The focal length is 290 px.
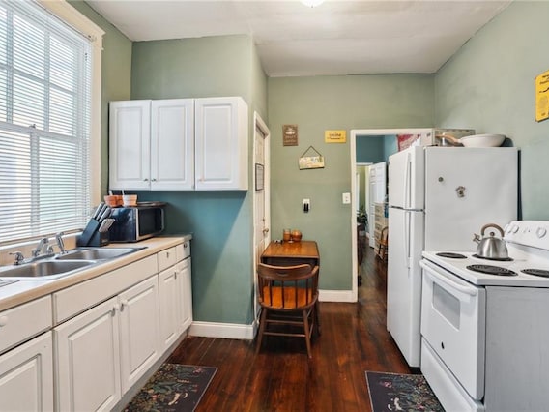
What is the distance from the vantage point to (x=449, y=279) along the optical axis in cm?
157

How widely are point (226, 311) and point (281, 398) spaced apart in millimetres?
944

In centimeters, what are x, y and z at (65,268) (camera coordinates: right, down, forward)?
(-123, 37, 173)

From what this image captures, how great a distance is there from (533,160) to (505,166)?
147 millimetres

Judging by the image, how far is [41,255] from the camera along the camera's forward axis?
1.71m

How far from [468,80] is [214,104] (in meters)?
2.34

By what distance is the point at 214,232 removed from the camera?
2.57 metres

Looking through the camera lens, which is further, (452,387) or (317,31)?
(317,31)

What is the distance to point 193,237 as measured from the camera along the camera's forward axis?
8.51 feet

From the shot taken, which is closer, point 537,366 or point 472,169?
point 537,366

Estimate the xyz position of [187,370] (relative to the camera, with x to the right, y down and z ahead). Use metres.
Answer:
(-0.63, 1.20, 2.11)

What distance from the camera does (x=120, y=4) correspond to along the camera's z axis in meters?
2.18

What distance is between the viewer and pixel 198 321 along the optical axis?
2.61 m

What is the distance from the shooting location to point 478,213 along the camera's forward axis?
1.95 meters

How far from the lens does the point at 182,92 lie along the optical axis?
2.60 metres

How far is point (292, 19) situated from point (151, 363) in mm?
2786

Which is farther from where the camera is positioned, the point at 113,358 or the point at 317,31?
the point at 317,31

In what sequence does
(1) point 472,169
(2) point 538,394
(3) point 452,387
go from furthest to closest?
(1) point 472,169, (3) point 452,387, (2) point 538,394

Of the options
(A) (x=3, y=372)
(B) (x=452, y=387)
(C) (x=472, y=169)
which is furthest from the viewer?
(C) (x=472, y=169)

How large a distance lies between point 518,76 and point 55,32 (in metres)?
3.20

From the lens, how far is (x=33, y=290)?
113 cm

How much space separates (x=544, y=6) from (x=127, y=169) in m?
3.14

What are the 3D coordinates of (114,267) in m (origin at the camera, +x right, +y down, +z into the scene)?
(-0.86, 0.33, 1.58)
